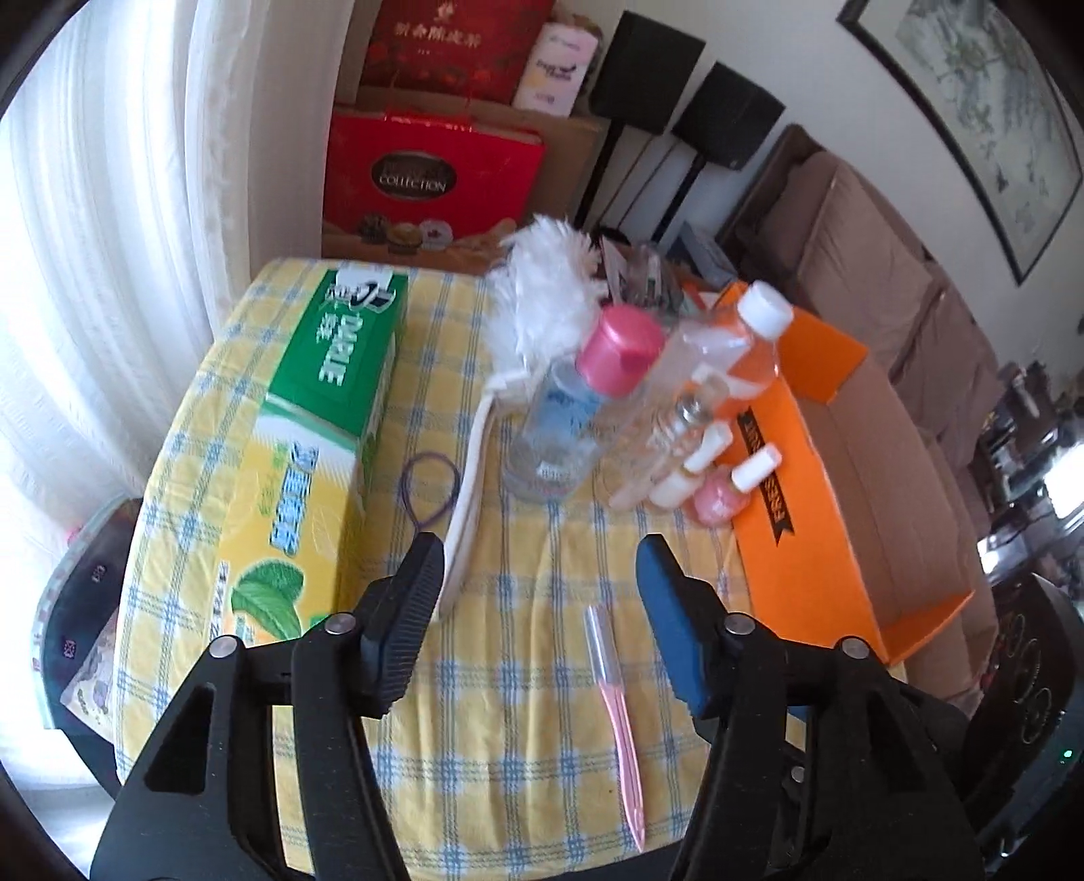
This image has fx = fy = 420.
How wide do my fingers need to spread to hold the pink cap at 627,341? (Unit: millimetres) My estimate is 25mm.
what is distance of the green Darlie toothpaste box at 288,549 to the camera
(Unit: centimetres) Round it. It's about 14cm away.
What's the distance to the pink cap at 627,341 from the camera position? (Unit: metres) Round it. Approximately 0.14m.
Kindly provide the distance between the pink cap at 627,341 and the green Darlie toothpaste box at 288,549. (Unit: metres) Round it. The distance is about 0.15m.
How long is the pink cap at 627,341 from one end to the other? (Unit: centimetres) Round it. It measures roughly 4cm.
